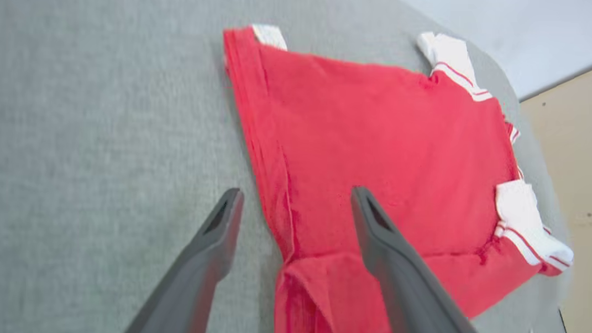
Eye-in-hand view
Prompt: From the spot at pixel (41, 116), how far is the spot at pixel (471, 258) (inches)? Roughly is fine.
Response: Around 12 inches

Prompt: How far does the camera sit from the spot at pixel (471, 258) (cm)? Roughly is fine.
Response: Around 23 centimetres

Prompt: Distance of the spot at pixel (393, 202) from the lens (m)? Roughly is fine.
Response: Around 0.20 metres

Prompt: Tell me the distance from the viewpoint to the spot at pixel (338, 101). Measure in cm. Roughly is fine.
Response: Around 20 centimetres

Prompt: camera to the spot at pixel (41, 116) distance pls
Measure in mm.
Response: Around 106 millimetres

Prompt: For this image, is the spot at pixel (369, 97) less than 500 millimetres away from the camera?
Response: Yes

